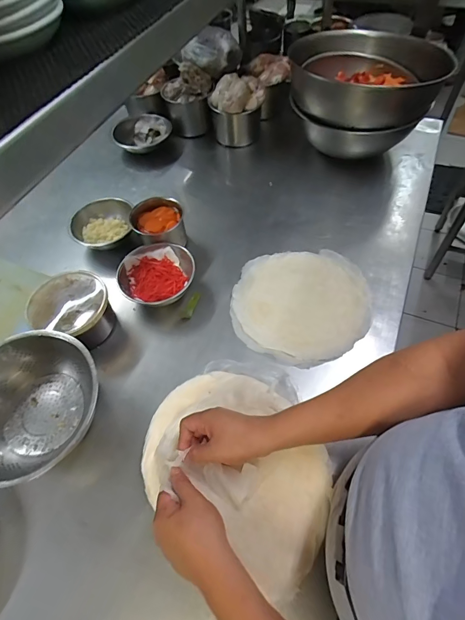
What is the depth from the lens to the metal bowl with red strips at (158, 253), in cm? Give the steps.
Edges: (116, 274), (194, 274)
True size across the view ~ 16.6 cm
Size in pixels = 194 - 116 = 78 px
Focal length ~ 340 px
Depth = focal length * true size / size in pixels = 340 * 16.6 / 78 = 72.4 cm
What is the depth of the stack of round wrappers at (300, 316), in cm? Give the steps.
Edges: (229, 311), (371, 310)
True size across the view ~ 29.0 cm
Size in pixels = sqrt((371 - 229)**2 + (311 - 310)**2) = 142 px
Depth = focal length * true size / size in pixels = 340 * 29.0 / 142 = 69.4 cm
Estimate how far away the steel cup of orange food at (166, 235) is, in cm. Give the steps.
Edges: (129, 222), (184, 222)
True size across the view ~ 12.3 cm
Size in pixels = 184 - 129 = 55 px
Depth = focal length * true size / size in pixels = 340 * 12.3 / 55 = 76.0 cm
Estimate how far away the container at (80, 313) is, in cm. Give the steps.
Edges: (26, 316), (116, 316)
True size across the view ~ 17.7 cm
Size in pixels = 116 - 26 = 90 px
Depth = focal length * true size / size in pixels = 340 * 17.7 / 90 = 66.9 cm
